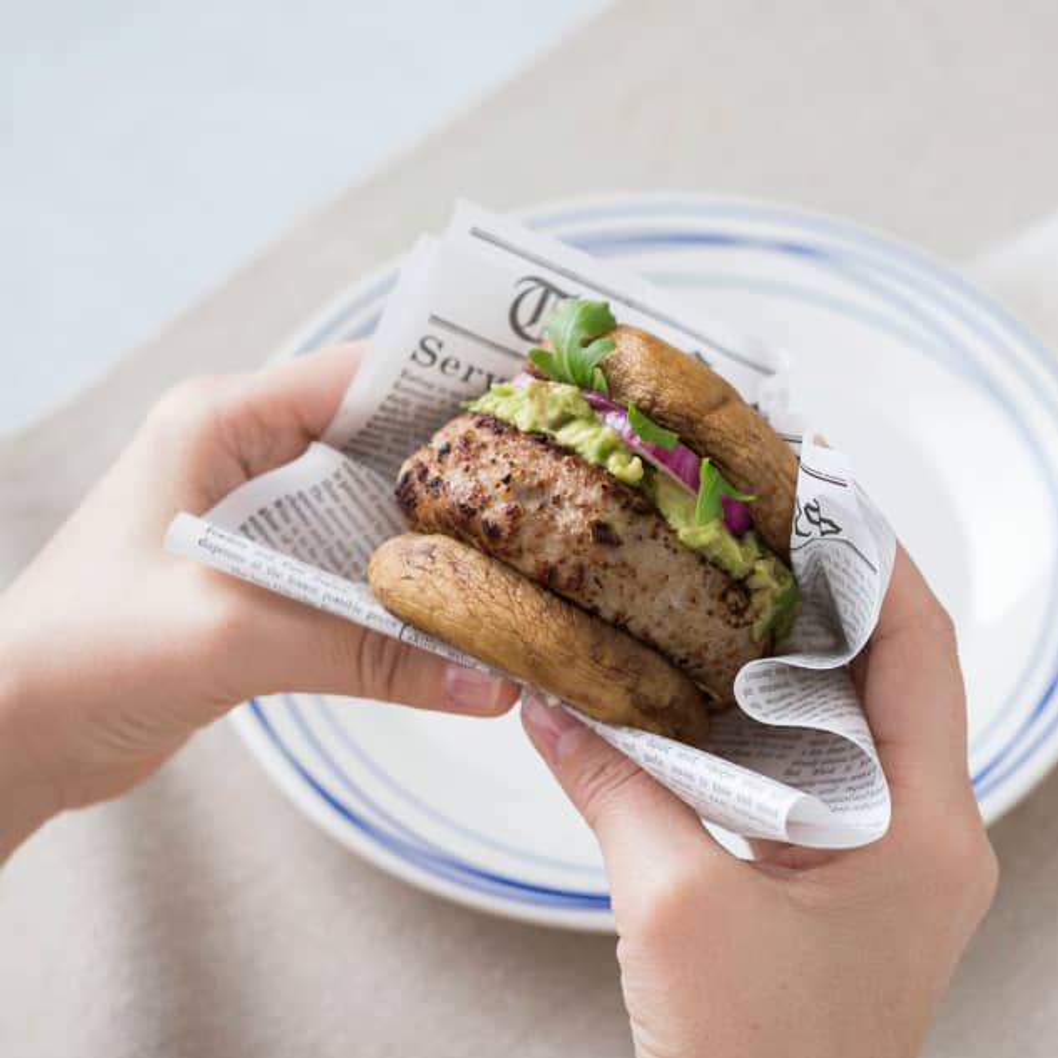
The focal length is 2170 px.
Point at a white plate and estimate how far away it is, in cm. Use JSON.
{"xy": [911, 450], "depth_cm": 63.7}
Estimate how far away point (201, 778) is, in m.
0.601
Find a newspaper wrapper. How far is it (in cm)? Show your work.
Pixel: (487, 345)
Endpoints: (361, 365), (888, 791)
Span in the image = sqrt((888 - 361)^2 + (791 - 365)^2) = 678 px
Real span ≈ 16.1 cm
Depth = focal length * real span / span in the image = 2170 * 16.1 / 678 = 51.5 cm
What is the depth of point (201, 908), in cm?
57.4
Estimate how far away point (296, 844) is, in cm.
58.5
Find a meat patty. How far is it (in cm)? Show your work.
Pixel: (580, 542)
Endpoints: (427, 445), (757, 656)
Span in the image = sqrt((757 - 427)^2 + (656 - 445)^2) = 392 px
Real span ≈ 8.9 cm
Depth = focal length * real span / span in the image = 2170 * 8.9 / 392 = 49.3 cm
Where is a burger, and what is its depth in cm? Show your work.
Pixel: (604, 527)
Endpoints: (427, 443), (791, 620)
Span in the image = sqrt((791 - 427)^2 + (620 - 443)^2) = 405 px
Real span ≈ 9.2 cm
Depth = focal length * real span / span in the image = 2170 * 9.2 / 405 = 49.3 cm
